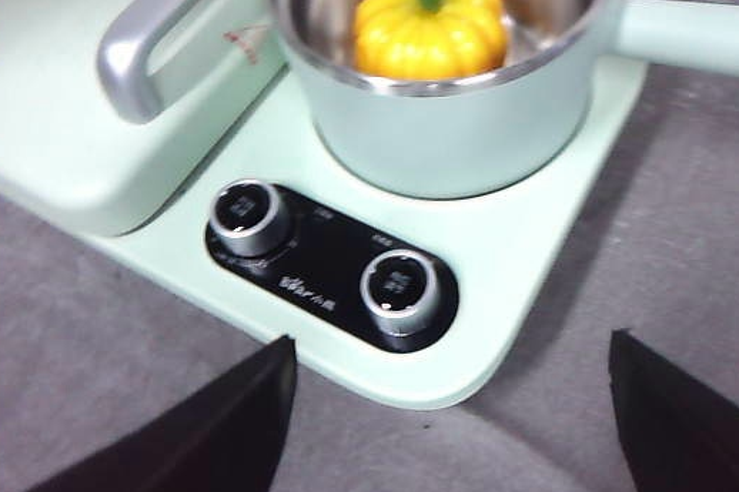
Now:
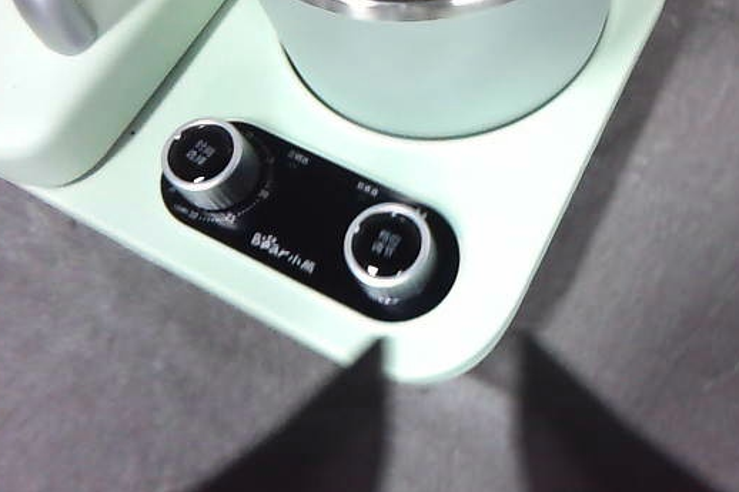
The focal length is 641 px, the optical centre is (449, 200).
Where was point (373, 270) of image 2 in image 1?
[386, 306]
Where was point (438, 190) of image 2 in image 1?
[442, 241]
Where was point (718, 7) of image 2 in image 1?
[689, 98]
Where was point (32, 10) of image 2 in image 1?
[114, 87]
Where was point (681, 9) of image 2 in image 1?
[656, 98]
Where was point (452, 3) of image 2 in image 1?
[458, 83]
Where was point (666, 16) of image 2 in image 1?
[644, 104]
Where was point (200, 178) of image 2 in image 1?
[240, 228]
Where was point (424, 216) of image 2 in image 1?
[431, 261]
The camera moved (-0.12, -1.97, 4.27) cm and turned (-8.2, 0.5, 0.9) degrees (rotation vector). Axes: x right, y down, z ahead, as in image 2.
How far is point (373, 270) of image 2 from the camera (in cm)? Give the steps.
Match in image 1: (386, 306)
Lens distortion: small
Without the rotation = (386, 306) rotated by (8.2, -0.5, -0.9) degrees = (382, 214)
Parallax in y = 214 - 270 = -56 px
Pixels from centre = 214 - 200 = 14 px
Depth = (focal length * move down - pixels from centre * move ahead) / parallax = (641 * (-1.97) - 14 * 4.27) / (-56) = (-1262.77 - 59.78) / (-56) = -1322.55 / (-56) = 23.6 cm
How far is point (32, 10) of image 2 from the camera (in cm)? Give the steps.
Match in image 1: (114, 87)
Lens distortion: small
Without the rotation = (114, 87) rotated by (8.2, -0.5, -0.9) degrees = (92, -6)
Parallax in x = 92 - 32 = 60 px
Pixels from centre = 92 - 449 = -357 px
Depth = (focal length * move right - pixels from centre * move ahead) / parallax = (641 * (-0.12) - (-357) * 4.27) / 60 = (-76.92 - (-1524.39)) / 60 = 1447.47 / 60 = 24.1 cm
